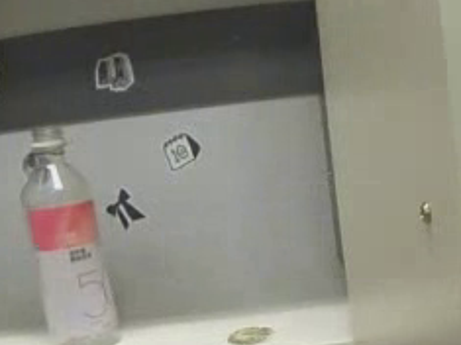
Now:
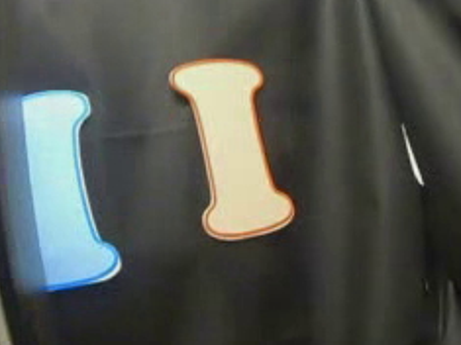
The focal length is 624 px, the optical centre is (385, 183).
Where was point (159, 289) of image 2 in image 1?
hidden
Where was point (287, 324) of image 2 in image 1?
out of view
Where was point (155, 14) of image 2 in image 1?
out of view
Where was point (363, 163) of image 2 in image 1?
out of view
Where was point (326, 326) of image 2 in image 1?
out of view
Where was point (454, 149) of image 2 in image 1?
out of view
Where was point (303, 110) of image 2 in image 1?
out of view
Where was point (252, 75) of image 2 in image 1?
out of view
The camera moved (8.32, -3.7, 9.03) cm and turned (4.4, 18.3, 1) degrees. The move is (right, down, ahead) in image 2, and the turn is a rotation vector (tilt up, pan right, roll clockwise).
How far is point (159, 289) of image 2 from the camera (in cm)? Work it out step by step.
Match in image 1: hidden, so can't triangulate
Depth ≈ 82.7 cm
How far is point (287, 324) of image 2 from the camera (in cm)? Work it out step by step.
Match in image 1: out of view, so can't triangulate
Depth ≈ 97.5 cm
